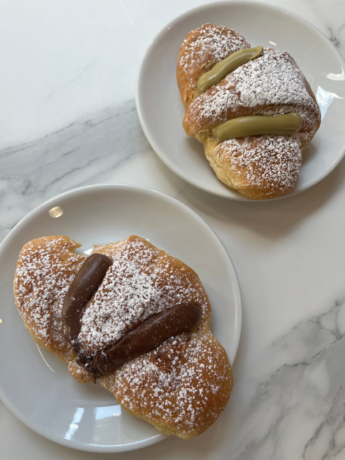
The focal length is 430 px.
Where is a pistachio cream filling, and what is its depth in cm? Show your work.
Location: (257, 126)
Edge pixels: (211, 132), (301, 122)
Span in the image = √((301 − 211)² + (132 − 122)²) = 91 px
Real span ≈ 6.0 cm
Distance = focal length × real span ÷ span in the image = 430 × 6.0 ÷ 91 = 28.4 cm
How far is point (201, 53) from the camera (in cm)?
29.5
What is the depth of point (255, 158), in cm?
28.0
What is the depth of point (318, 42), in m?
0.32
